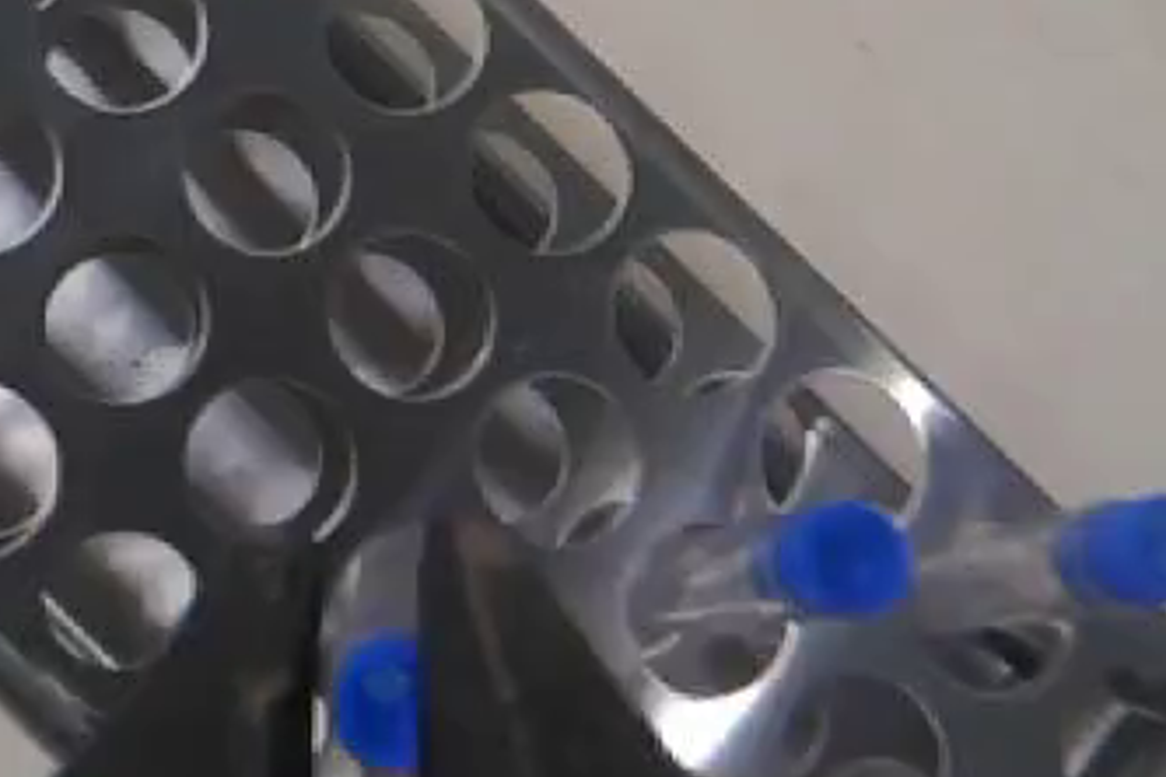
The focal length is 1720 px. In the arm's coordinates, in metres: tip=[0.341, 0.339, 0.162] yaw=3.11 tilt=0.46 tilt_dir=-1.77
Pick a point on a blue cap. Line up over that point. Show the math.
Blue cap: at (835, 561)
Spot straight below the gripper: (274, 474)
Error right in the picture ≈ 0.055 m
Error up in the picture ≈ 0.000 m
Picture right, in the arm's axes = (cos(yaw), sin(yaw)) = (cos(3.11), sin(3.11)) = (-1.000, 0.032)
Picture up, in the arm's axes = (-sin(yaw), cos(yaw)) = (-0.032, -1.000)
Move = error right × picture right + error up × picture up = 0.055 × (-1.000, 0.032) + 0.000 × (-0.032, -1.000) = (-0.055, 0.002) m
Goal = tip + move = (0.341, 0.339) + (-0.055, 0.002) = (0.286, 0.341) m
Distance to move = √((-0.055)² + 0.002²) = 0.055 m
Lined up before moving (within 0.02 m)? 0.055 ≥ 0.02, so no
